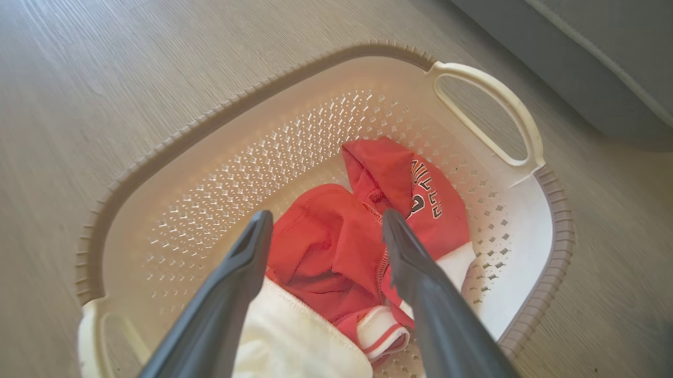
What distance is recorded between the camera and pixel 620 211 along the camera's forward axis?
15.03 inches

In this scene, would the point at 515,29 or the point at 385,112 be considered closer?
the point at 385,112

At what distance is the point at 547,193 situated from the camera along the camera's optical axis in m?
0.199

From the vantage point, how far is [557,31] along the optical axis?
325 mm

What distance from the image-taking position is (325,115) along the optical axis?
0.858 ft

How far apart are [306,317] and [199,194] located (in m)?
0.128

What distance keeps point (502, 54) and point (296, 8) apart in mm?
349

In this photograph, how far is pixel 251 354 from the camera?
0.170 metres

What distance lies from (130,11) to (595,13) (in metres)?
0.614

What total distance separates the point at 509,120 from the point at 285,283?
398mm

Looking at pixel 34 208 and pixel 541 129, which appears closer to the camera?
pixel 34 208

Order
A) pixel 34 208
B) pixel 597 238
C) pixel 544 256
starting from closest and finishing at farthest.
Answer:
pixel 544 256, pixel 34 208, pixel 597 238

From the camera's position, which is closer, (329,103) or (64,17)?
(329,103)

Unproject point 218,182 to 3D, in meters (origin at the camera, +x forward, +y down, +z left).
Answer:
(0.229, -0.006, 0.100)

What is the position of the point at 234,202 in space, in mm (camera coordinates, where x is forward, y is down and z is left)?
(270, 14, 101)

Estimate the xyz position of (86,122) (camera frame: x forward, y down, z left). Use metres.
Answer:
(0.336, -0.085, 0.319)

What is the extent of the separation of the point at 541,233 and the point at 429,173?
9.4 centimetres

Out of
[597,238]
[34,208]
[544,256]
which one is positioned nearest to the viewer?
[544,256]

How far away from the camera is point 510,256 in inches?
8.60

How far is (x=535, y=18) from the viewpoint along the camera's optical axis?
336 mm

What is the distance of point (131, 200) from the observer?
0.171 m

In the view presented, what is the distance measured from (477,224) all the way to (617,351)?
0.891 ft

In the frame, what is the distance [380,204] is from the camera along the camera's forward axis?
0.254m
